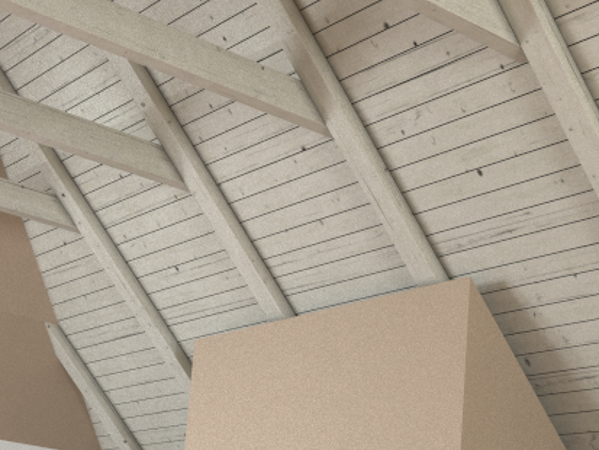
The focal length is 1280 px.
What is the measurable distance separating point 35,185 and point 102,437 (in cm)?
113

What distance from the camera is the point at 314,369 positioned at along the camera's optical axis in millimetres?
3406

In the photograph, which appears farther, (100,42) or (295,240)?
(295,240)

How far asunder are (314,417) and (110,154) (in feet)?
2.89

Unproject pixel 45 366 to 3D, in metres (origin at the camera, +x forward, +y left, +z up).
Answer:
(4.54, 0.91, -0.51)

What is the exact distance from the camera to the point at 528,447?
306 centimetres

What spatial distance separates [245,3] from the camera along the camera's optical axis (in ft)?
10.3

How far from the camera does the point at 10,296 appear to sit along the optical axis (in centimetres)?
436

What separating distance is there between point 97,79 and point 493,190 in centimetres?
125

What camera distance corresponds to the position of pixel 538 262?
2.98 m

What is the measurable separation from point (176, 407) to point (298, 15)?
1.73 m

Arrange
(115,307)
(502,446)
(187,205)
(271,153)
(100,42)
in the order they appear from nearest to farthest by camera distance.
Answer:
(100,42) < (502,446) < (271,153) < (187,205) < (115,307)

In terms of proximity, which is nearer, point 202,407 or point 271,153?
point 271,153

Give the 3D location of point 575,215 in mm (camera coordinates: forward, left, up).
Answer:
(2847, -601, 16)

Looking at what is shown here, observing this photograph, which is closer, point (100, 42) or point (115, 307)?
point (100, 42)

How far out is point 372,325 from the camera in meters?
3.27

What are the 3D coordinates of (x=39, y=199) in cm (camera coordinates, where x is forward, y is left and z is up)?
(395, 80, 8)

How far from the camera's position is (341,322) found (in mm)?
3367

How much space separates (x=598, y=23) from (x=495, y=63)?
0.26 m

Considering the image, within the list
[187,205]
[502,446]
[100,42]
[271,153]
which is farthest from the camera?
[187,205]

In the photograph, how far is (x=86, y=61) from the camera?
362cm

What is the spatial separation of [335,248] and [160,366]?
3.57 feet

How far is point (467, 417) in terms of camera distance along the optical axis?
9.67 feet
